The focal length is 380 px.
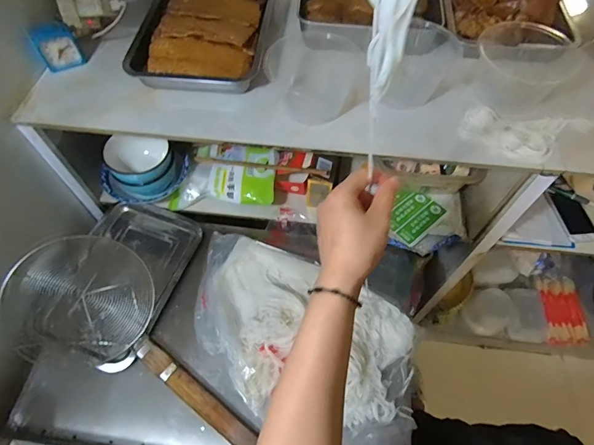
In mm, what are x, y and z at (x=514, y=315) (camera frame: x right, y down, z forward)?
(644, 275, 1122)

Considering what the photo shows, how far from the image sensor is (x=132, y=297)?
25.96 inches

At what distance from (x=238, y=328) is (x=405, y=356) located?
28.5cm

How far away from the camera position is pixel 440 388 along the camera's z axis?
4.090ft

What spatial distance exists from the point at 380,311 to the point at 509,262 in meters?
0.80

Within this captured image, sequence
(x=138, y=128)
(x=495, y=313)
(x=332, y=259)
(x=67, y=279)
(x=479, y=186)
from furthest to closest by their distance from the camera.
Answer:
(x=495, y=313) > (x=479, y=186) > (x=67, y=279) > (x=138, y=128) > (x=332, y=259)

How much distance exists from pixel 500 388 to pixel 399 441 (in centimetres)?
88.7

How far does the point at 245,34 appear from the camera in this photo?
0.61 meters

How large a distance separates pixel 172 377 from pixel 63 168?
41.2 centimetres

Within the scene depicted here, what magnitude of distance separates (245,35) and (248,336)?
19.12 inches

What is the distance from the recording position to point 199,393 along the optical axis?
1.952ft

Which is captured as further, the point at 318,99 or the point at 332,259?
the point at 318,99

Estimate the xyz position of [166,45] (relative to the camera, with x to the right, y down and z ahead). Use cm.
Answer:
(-20.1, -27.3, 58.5)

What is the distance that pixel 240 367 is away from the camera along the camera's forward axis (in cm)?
60.6

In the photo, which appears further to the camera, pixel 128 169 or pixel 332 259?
pixel 128 169

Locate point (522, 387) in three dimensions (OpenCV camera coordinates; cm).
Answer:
(74.1, 54.3, 125.0)

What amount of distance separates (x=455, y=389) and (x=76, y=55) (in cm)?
136.2

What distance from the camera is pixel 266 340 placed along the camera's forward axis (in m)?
0.61

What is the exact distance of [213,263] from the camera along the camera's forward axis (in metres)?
0.70

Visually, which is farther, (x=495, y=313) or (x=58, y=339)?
(x=495, y=313)

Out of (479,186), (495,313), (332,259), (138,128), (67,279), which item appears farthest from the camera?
(495,313)

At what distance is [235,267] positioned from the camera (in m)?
0.70

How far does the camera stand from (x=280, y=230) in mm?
753
